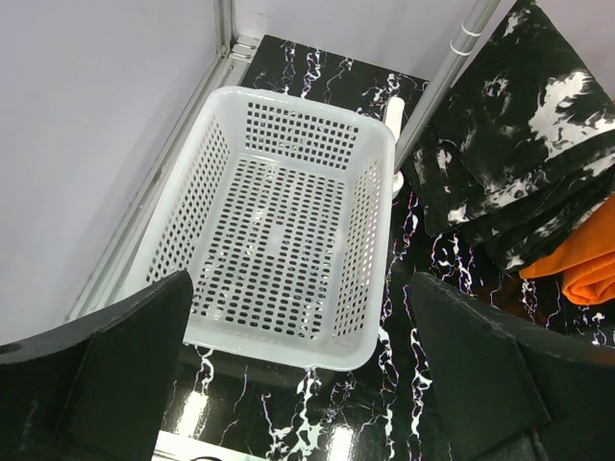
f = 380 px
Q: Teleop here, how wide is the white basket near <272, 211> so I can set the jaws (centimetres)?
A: Just about 26.7 centimetres.
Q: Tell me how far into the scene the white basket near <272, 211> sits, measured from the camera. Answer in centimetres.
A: Somewhere near 55.5 centimetres.
